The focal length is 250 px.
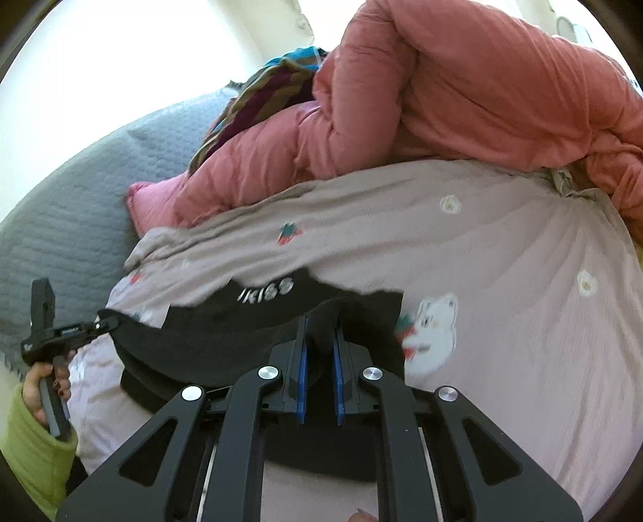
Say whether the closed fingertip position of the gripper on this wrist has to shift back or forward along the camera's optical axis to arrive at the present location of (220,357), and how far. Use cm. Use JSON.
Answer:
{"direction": "forward", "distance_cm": 7.1}

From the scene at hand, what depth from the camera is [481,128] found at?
0.970 feet

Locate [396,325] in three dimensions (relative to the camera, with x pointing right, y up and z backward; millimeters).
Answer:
(81, -64, -245)

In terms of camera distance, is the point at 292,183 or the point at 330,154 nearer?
the point at 330,154

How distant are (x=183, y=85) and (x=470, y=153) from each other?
1.74 m

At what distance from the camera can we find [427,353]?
0.678ft

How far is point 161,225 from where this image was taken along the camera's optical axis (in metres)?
0.72

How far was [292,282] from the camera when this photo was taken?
1.113ft

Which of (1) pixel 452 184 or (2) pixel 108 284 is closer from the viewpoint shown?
(1) pixel 452 184

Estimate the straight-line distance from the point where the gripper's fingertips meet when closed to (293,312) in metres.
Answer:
0.18

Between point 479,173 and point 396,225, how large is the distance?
0.616ft

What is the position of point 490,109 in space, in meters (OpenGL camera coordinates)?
(0.258, 0.234, -0.248)

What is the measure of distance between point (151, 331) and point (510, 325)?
1.349ft

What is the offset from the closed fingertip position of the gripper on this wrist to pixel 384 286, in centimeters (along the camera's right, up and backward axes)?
(7.6, 1.0, -15.4)

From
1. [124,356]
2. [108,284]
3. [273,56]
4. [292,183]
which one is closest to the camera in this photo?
[124,356]

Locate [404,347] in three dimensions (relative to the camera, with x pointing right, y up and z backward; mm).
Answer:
(84, -82, -224)

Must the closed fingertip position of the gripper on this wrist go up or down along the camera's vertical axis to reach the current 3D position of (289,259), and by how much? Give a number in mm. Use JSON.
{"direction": "up", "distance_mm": 45}

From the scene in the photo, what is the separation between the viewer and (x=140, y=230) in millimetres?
758

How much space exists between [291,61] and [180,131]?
36.76 inches

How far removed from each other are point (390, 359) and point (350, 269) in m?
0.19

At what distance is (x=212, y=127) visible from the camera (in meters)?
0.66

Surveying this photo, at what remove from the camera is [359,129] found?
38.3 centimetres

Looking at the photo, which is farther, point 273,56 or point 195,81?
point 273,56

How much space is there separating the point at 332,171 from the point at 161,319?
462mm

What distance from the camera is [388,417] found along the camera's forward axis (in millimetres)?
56

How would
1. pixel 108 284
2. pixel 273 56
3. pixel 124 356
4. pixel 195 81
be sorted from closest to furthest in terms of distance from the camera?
pixel 124 356
pixel 108 284
pixel 195 81
pixel 273 56

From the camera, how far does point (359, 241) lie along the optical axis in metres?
0.35
